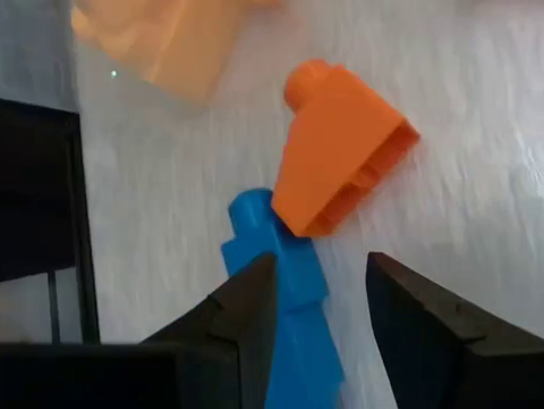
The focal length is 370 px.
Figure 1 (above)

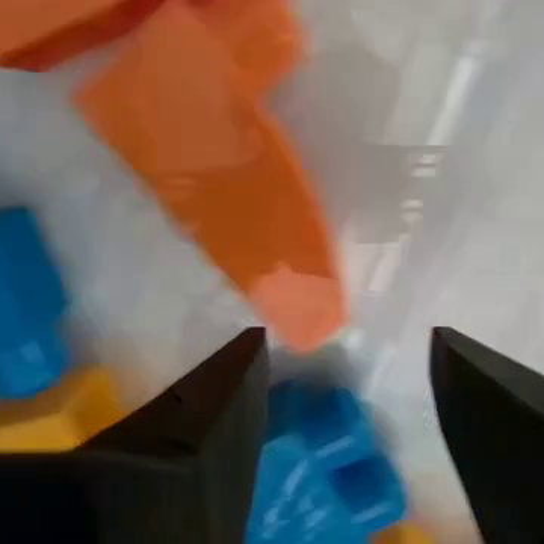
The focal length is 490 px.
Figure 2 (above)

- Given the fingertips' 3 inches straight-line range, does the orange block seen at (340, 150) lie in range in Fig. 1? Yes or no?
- yes
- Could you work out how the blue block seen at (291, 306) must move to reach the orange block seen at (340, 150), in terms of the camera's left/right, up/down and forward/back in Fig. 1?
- right: 0.8 inches, up: 2.5 inches, back: 0.4 inches
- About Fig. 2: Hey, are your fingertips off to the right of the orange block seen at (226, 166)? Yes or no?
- yes
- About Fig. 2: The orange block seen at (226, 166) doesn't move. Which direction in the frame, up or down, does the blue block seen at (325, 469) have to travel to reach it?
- up
